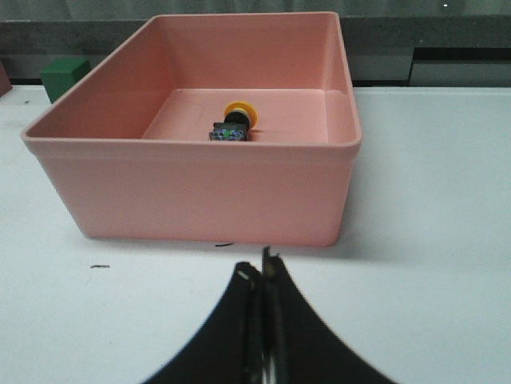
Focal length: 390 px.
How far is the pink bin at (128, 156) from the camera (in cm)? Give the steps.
Actual size ~ 23.8 cm
Opposite edges: (26, 129), (360, 129)
Apparent size = 360 - 26 = 334 px
Depth = focal length * actual size / apparent size = 390 * 23.8 / 334 = 27.8 cm
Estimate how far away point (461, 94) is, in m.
0.520
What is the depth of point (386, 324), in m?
0.263
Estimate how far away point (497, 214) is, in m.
0.340
